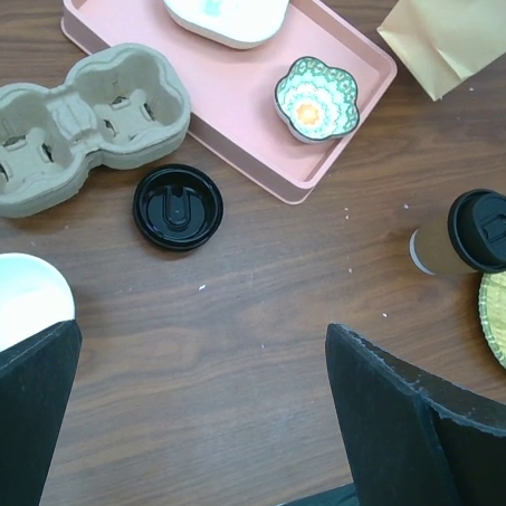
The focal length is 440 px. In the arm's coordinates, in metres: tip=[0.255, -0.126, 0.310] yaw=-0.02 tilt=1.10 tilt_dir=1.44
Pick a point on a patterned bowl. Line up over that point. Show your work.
Patterned bowl: at (315, 95)
Where the gripper would land: (151, 357)
Offset right in the picture: about 0.175 m
Offset up in the picture: about 0.300 m
Picture right, in the arm's axes = (cos(yaw), sin(yaw)) = (cos(-0.02), sin(-0.02)) = (1.000, -0.020)
Picture up, in the arm's axes = (-sin(yaw), cos(yaw)) = (0.020, 1.000)
Move = offset right * picture right + offset up * picture up = 0.175 * (1.000, -0.020) + 0.300 * (0.020, 1.000) = (0.181, 0.296) m
Target = tip + move = (0.255, -0.126) + (0.181, 0.296) = (0.436, 0.170) m
Distance to move = sqrt(0.181^2 + 0.296^2) = 0.347 m
Already lined up (within 0.02 m)? 0.347 >= 0.02, so no
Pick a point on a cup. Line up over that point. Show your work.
Cup: at (481, 234)
Where the gripper would land: (151, 357)
Offset right in the picture: about 0.306 m
Offset up in the picture: about 0.115 m
Picture right, in the arm's axes = (cos(yaw), sin(yaw)) = (cos(-0.02), sin(-0.02)) = (1.000, -0.020)
Picture up, in the arm's axes = (-sin(yaw), cos(yaw)) = (0.020, 1.000)
Move = offset right * picture right + offset up * picture up = 0.306 * (1.000, -0.020) + 0.115 * (0.020, 1.000) = (0.308, 0.109) m
Target = tip + move = (0.255, -0.126) + (0.308, 0.109) = (0.563, -0.017) m
Distance to move = sqrt(0.308^2 + 0.109^2) = 0.327 m
Already lined up (within 0.02 m)? 0.327 >= 0.02, so no
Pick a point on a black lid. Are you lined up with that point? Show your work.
Black lid: at (177, 200)
Where the gripper would land: (151, 357)
Offset right in the picture: about 0.019 m
Offset up in the picture: about 0.158 m
Picture right, in the arm's axes = (cos(yaw), sin(yaw)) = (cos(-0.02), sin(-0.02)) = (1.000, -0.020)
Picture up, in the arm's axes = (-sin(yaw), cos(yaw)) = (0.020, 1.000)
Move = offset right * picture right + offset up * picture up = 0.019 * (1.000, -0.020) + 0.158 * (0.020, 1.000) = (0.022, 0.158) m
Target = tip + move = (0.255, -0.126) + (0.022, 0.158) = (0.277, 0.032) m
Distance to move = sqrt(0.022^2 + 0.158^2) = 0.160 m
Lined up (within 0.02 m)? 0.160 >= 0.02, so no
